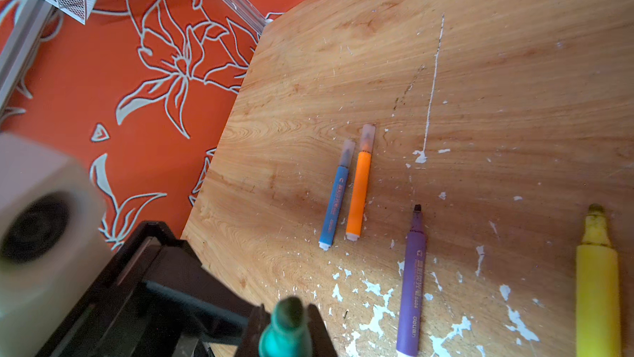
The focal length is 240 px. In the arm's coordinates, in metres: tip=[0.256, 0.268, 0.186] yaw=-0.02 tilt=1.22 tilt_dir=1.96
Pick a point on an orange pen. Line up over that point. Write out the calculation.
Orange pen: at (355, 218)
Going straight down, the gripper lands at: (437, 329)
Offset right in the picture ≈ -0.047 m
Offset up in the picture ≈ 0.102 m
Picture right, in the arm's axes = (cos(yaw), sin(yaw)) = (cos(-0.02), sin(-0.02)) = (1.000, -0.020)
Picture up, in the arm's axes = (-sin(yaw), cos(yaw)) = (0.020, 1.000)
Move = offset right × picture right + offset up × picture up = -0.047 × (1.000, -0.020) + 0.102 × (0.020, 1.000) = (-0.045, 0.103) m
Goal = tip + move = (0.256, 0.268) + (-0.045, 0.103) = (0.211, 0.371) m
Length of the move = √((-0.045)² + 0.103²) = 0.112 m
Lined up to begin with (within 0.02 m)? 0.112 ≥ 0.02, so no
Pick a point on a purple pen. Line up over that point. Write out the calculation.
Purple pen: at (415, 255)
Going straight down, the gripper lands at: (437, 329)
Offset right in the picture ≈ 0.003 m
Offset up in the picture ≈ 0.052 m
Picture right, in the arm's axes = (cos(yaw), sin(yaw)) = (cos(-0.02), sin(-0.02)) = (1.000, -0.020)
Picture up, in the arm's axes = (-sin(yaw), cos(yaw)) = (0.020, 1.000)
Move = offset right × picture right + offset up × picture up = 0.003 × (1.000, -0.020) + 0.052 × (0.020, 1.000) = (0.004, 0.052) m
Goal = tip + move = (0.256, 0.268) + (0.004, 0.052) = (0.260, 0.320) m
Length of the move = √(0.004² + 0.052²) = 0.052 m
Lined up to begin with (within 0.02 m)? 0.052 ≥ 0.02, so no
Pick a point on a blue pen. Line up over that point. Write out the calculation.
Blue pen: at (348, 147)
Going straight down, the gripper lands at: (437, 329)
Offset right in the picture ≈ -0.041 m
Offset up in the picture ≈ 0.195 m
Picture right, in the arm's axes = (cos(yaw), sin(yaw)) = (cos(-0.02), sin(-0.02)) = (1.000, -0.020)
Picture up, in the arm's axes = (-sin(yaw), cos(yaw)) = (0.020, 1.000)
Move = offset right × picture right + offset up × picture up = -0.041 × (1.000, -0.020) + 0.195 × (0.020, 1.000) = (-0.037, 0.196) m
Goal = tip + move = (0.256, 0.268) + (-0.037, 0.196) = (0.219, 0.464) m
Length of the move = √((-0.037)² + 0.196²) = 0.199 m
Lined up to begin with (within 0.02 m)? 0.199 ≥ 0.02, so no
